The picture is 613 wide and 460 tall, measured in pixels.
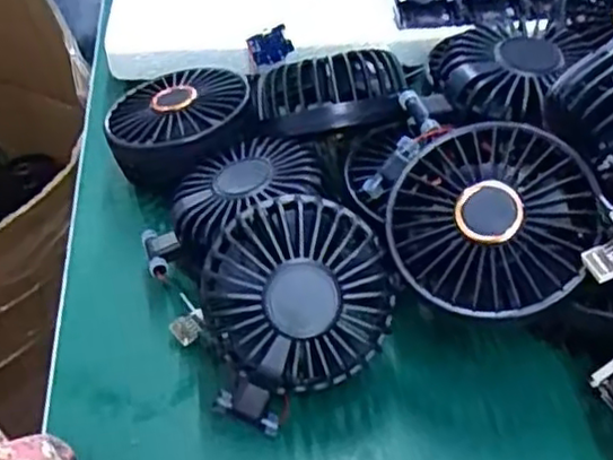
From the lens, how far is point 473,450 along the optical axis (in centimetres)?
34.1

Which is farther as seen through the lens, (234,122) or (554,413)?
(234,122)

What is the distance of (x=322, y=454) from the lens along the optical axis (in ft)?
1.107

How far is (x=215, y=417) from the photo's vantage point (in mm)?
349

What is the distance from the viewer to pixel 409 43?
21.16 inches

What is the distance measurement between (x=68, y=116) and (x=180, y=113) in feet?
2.993

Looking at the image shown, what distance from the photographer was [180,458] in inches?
13.37

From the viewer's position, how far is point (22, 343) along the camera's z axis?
2.075 ft

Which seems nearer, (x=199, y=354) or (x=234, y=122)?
(x=199, y=354)

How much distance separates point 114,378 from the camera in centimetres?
36.8

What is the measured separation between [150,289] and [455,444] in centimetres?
17.4

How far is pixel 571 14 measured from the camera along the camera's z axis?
0.502m

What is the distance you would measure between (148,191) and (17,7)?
2.740 ft

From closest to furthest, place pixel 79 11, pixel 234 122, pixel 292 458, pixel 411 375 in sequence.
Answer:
1. pixel 292 458
2. pixel 411 375
3. pixel 234 122
4. pixel 79 11

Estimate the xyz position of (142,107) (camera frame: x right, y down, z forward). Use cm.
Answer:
(-9.9, -7.4, 45.5)

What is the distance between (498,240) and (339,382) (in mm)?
100

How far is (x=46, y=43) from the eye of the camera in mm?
1170

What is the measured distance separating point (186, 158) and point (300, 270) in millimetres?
140

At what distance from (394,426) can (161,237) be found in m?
0.154

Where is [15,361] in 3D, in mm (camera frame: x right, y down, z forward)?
(-251, 113, 638)

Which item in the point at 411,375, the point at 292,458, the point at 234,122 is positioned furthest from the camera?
the point at 234,122

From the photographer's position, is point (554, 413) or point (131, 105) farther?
point (131, 105)

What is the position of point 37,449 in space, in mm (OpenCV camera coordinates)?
(-106, 87, 293)
